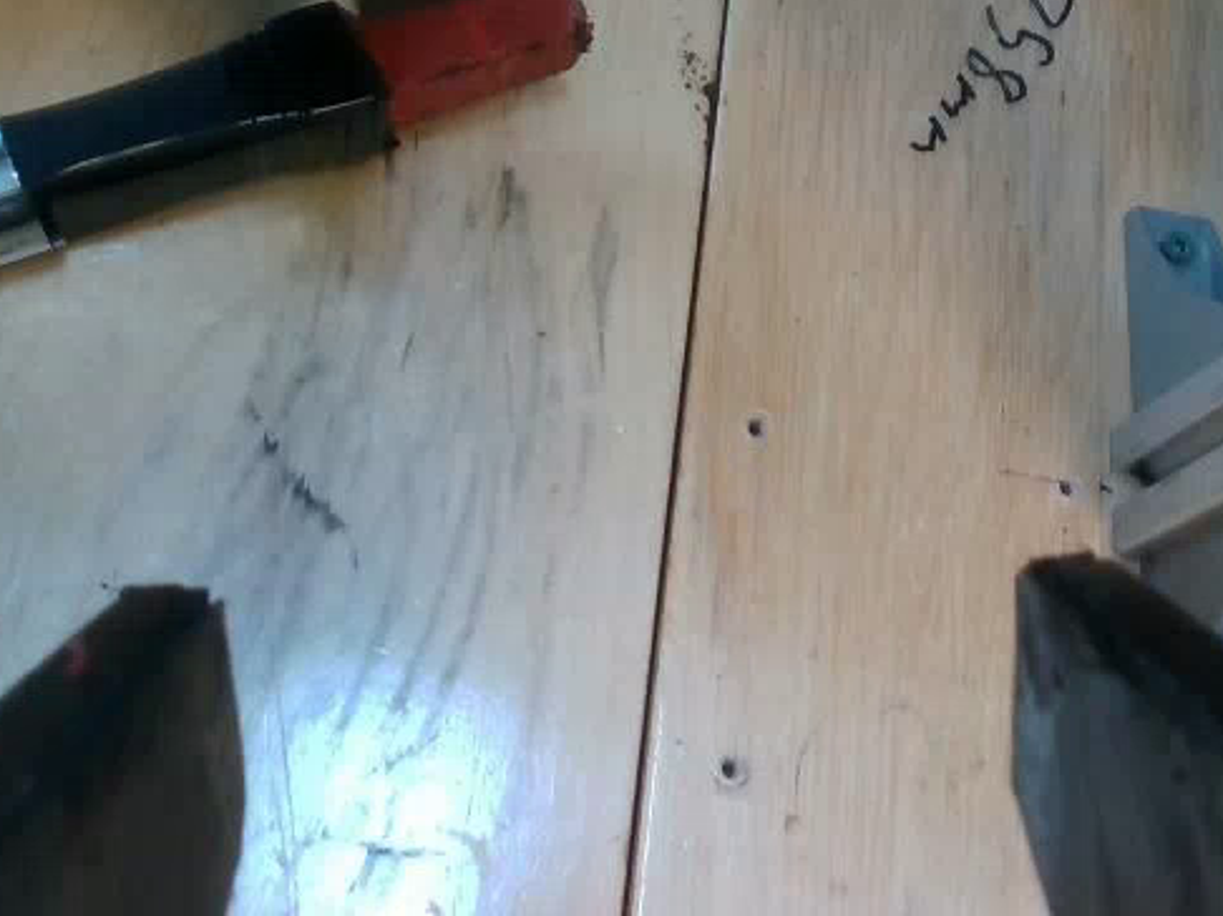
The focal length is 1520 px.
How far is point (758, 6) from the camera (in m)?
0.37
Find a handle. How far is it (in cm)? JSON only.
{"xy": [290, 96], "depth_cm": 30.3}
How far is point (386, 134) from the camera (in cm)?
32.1
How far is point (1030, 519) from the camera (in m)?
0.33
